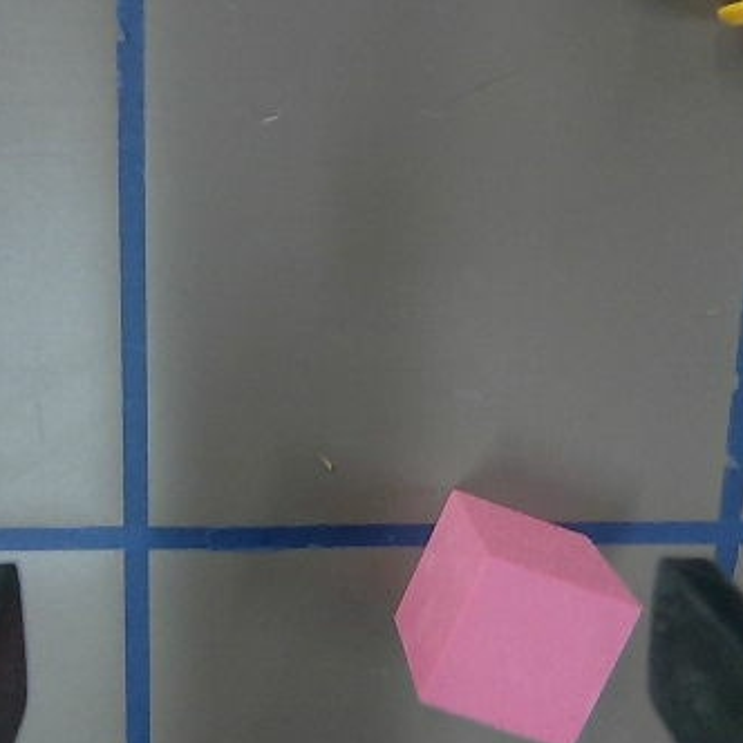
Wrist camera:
Prompt: Quick check: the pink foam cube wider than 4.2 inches? True or false?
Response: false

Prompt: What's the distance from my viewpoint to the pink foam cube?
Response: Relative to the camera, the pink foam cube sits at a depth of 14.2 inches.

